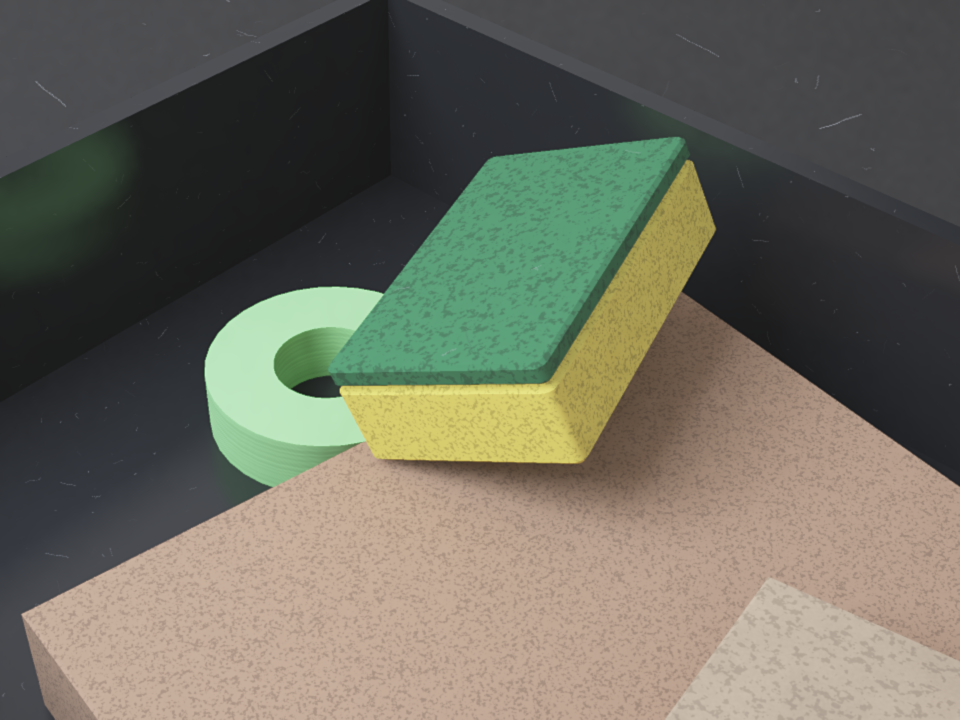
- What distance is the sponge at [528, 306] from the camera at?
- 14.2 inches
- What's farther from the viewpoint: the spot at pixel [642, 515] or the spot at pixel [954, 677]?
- the spot at pixel [642, 515]
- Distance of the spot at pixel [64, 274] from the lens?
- 17.8 inches
